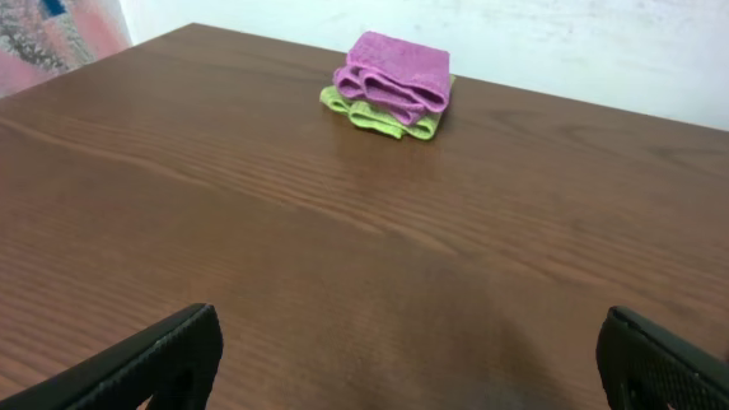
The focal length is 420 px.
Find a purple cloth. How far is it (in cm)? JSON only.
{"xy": [396, 77], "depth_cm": 41.8}
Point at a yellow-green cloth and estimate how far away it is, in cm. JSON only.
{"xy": [370, 117], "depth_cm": 44.2}
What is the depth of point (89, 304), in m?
0.264
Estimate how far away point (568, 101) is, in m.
0.579
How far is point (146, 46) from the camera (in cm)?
59.4
